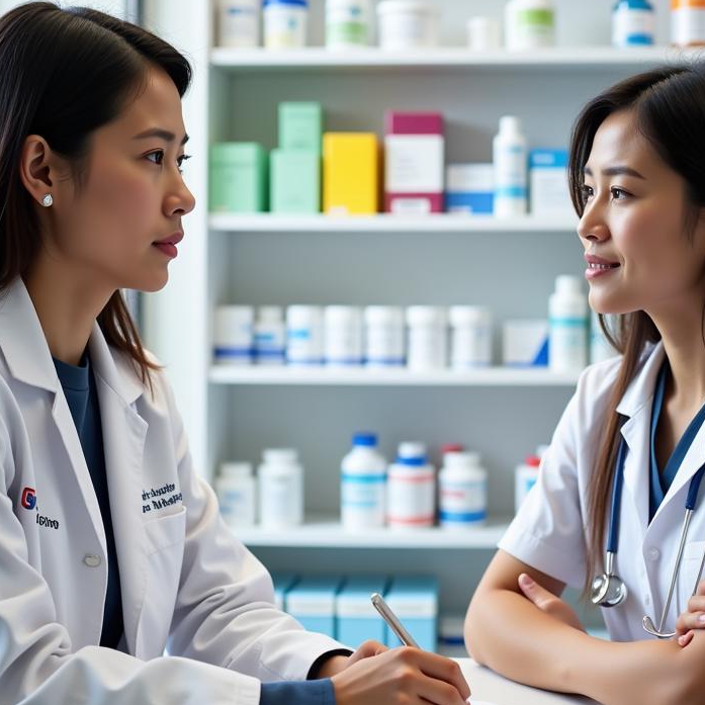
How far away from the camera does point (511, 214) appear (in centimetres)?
252

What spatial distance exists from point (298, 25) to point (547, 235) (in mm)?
759

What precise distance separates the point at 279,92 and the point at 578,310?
2.98 feet

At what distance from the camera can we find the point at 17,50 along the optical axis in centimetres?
126

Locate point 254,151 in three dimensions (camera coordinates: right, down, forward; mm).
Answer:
(-223, -459, 2618)

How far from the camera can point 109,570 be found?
4.35 feet

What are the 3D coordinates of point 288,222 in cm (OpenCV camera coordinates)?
(-14, -29, 256)

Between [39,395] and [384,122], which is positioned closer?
[39,395]

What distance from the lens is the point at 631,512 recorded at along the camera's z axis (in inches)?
55.6

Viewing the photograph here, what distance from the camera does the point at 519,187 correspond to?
8.31 ft

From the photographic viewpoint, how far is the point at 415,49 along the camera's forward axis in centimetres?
256

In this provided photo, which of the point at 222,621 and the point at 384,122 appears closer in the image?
the point at 222,621

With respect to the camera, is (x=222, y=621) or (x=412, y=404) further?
(x=412, y=404)

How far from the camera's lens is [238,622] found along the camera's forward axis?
1.38 metres

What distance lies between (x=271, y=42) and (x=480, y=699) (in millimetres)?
1806

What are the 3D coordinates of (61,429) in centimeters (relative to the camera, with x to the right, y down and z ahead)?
(-32, 8, 125)

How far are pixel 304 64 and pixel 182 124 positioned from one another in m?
1.23

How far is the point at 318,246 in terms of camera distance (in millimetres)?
2794

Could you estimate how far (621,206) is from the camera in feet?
4.75

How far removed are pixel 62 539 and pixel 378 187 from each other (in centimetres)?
158

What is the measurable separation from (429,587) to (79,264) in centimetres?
150
